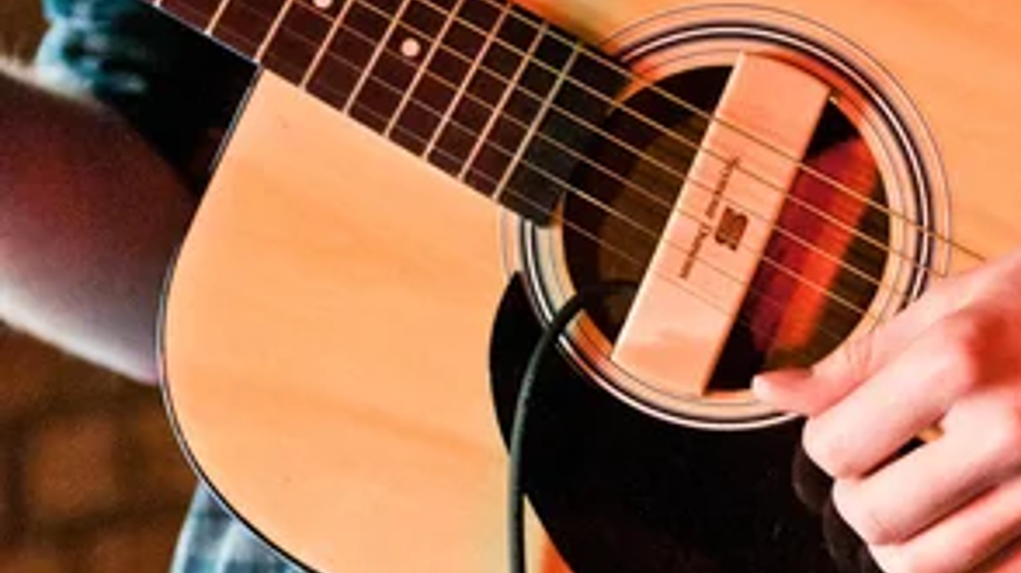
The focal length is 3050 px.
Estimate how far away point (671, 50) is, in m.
0.925
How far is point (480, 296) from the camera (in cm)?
93.2
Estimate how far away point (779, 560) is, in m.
0.912
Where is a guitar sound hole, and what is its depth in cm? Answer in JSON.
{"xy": [793, 255], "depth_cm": 91.8}
